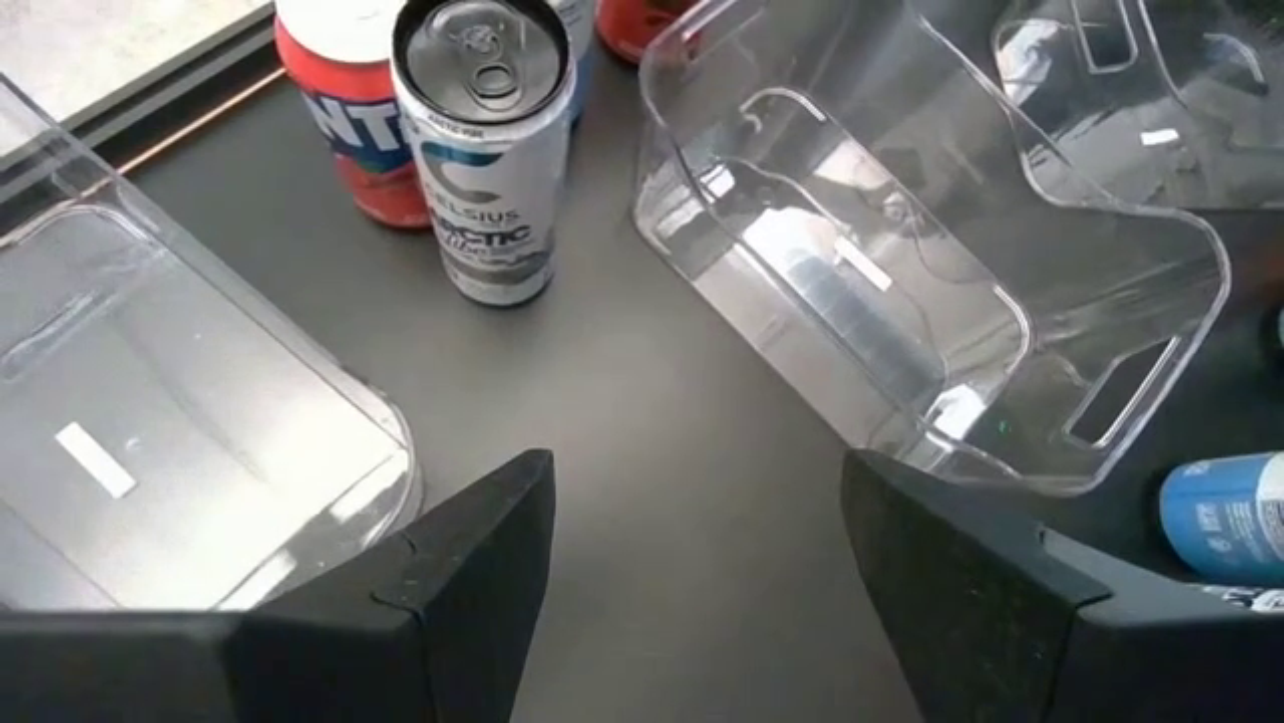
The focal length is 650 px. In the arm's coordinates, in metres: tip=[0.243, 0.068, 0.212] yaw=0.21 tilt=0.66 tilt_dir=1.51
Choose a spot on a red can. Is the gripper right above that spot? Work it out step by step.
Red can: at (336, 69)
Where the gripper would land: (577, 532)
Error right in the image ≈ -0.102 m
Error up in the image ≈ 0.154 m
Image right, in the arm's axes = (cos(yaw), sin(yaw)) = (cos(0.21), sin(0.21)) = (0.978, 0.208)
Image up, in the arm's axes = (-sin(yaw), cos(yaw)) = (-0.208, 0.978)
Move = error right × image right + error up × image up = -0.102 × (0.978, 0.208) + 0.154 × (-0.208, 0.978) = (-0.132, 0.129) m
Target = tip + move = (0.243, 0.068) + (-0.132, 0.129) = (0.111, 0.197) m
Length of the move = √((-0.132)² + 0.129²) = 0.185 m
Lined up (within 0.02 m)? 0.185 ≥ 0.02, so no
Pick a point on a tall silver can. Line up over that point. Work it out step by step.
Tall silver can: at (484, 61)
Where the gripper would land: (577, 532)
Error right in the image ≈ -0.048 m
Error up in the image ≈ 0.134 m
Image right, in the arm's axes = (cos(yaw), sin(yaw)) = (cos(0.21), sin(0.21)) = (0.978, 0.208)
Image up, in the arm's axes = (-sin(yaw), cos(yaw)) = (-0.208, 0.978)
Move = error right × image right + error up × image up = -0.048 × (0.978, 0.208) + 0.134 × (-0.208, 0.978) = (-0.075, 0.121) m
Target = tip + move = (0.243, 0.068) + (-0.075, 0.121) = (0.168, 0.189) m
Length of the move = √((-0.075)² + 0.121²) = 0.142 m
Lined up already (within 0.02 m)? 0.142 ≥ 0.02, so no
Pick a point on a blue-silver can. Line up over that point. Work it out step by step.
Blue-silver can: at (1224, 493)
Where the gripper would land: (577, 532)
Error right in the image ≈ 0.339 m
Error up in the image ≈ 0.020 m
Image right, in the arm's axes = (cos(yaw), sin(yaw)) = (cos(0.21), sin(0.21)) = (0.978, 0.208)
Image up, in the arm's axes = (-sin(yaw), cos(yaw)) = (-0.208, 0.978)
Move = error right × image right + error up × image up = 0.339 × (0.978, 0.208) + 0.020 × (-0.208, 0.978) = (0.327, 0.090) m
Target = tip + move = (0.243, 0.068) + (0.327, 0.090) = (0.570, 0.158) m
Length of the move = √(0.327² + 0.090²) = 0.339 m
Lined up already (within 0.02 m)? 0.339 ≥ 0.02, so no
